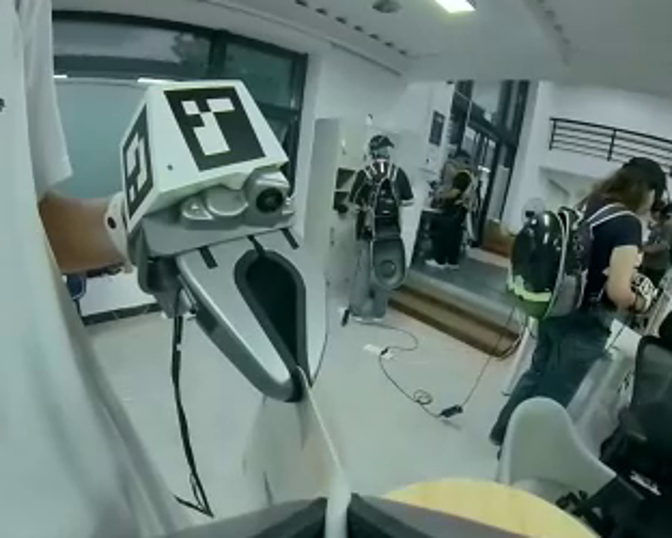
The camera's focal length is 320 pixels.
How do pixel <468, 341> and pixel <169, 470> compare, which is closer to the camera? Pixel <169, 470>
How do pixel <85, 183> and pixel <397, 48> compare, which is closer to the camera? Pixel <85, 183>
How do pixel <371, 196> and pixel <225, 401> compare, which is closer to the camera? Pixel <225, 401>
